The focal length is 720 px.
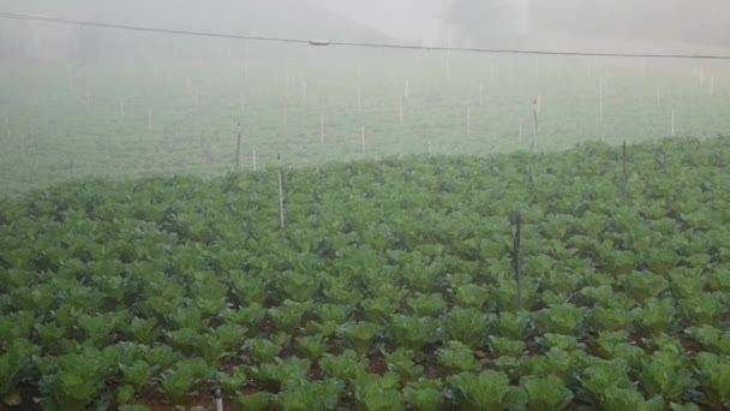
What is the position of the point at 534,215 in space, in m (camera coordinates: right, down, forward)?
(2.49, 0.15, 10.59)

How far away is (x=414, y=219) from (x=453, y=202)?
1324 millimetres

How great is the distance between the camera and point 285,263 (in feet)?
28.1

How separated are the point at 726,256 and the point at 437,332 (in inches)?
164

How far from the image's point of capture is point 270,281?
26.3ft

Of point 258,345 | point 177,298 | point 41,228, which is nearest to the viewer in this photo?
point 258,345

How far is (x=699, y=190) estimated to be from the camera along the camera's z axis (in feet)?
38.6

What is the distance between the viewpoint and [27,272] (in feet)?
26.4

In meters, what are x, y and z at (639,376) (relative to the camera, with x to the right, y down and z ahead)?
(2.05, 1.28, 5.39)

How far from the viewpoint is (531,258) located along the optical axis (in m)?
8.31

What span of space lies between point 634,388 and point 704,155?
10.8m

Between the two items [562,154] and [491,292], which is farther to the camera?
[562,154]

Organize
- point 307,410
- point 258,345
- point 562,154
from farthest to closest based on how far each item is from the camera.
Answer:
point 562,154
point 258,345
point 307,410

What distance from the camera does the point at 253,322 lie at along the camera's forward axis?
22.8 feet

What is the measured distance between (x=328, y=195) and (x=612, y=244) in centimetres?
492

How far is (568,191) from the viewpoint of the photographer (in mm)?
12016

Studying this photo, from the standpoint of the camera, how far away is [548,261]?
8250mm

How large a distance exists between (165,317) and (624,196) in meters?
7.78

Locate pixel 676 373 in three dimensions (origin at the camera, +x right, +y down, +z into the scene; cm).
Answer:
(229, 123, 532)

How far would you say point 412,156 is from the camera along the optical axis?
52.5 ft

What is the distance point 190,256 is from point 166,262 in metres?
0.29

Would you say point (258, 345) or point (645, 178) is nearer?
point (258, 345)

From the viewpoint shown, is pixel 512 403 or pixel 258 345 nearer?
pixel 512 403
